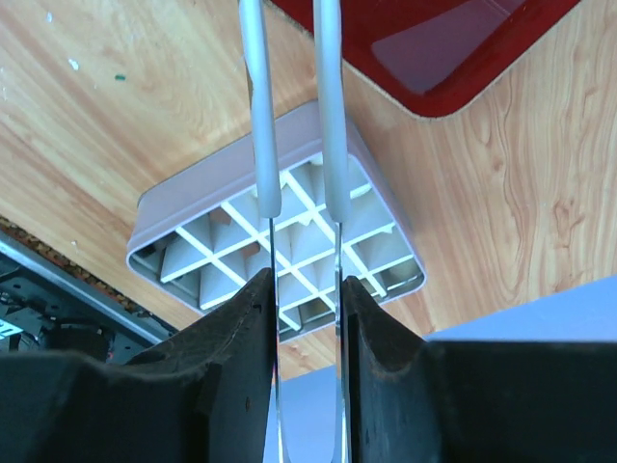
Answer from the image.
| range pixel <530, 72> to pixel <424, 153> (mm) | 92 |
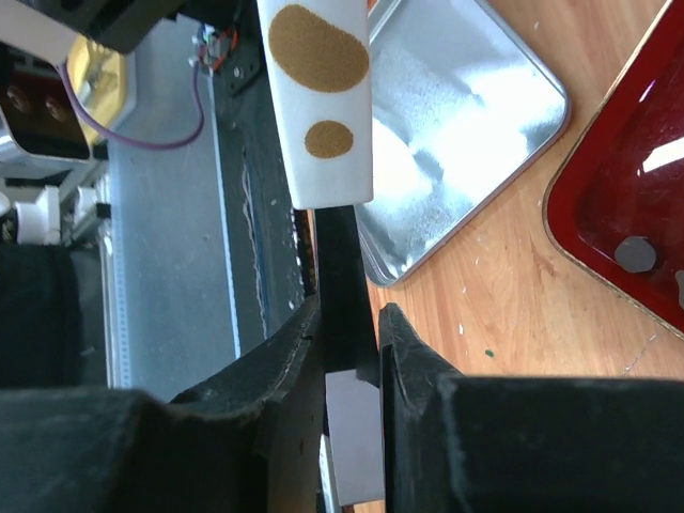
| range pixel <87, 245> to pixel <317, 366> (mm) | 956 |
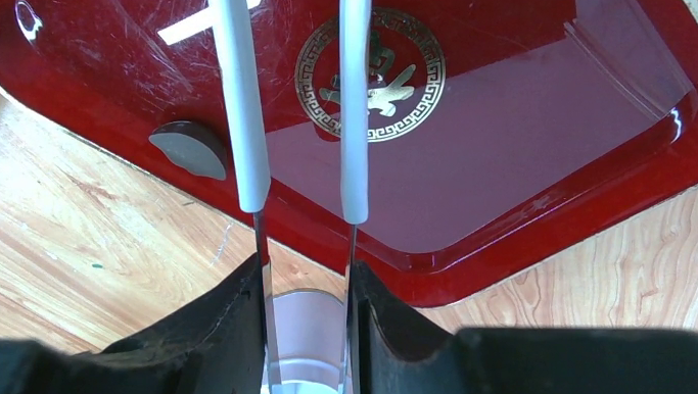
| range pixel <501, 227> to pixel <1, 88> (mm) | 218 |
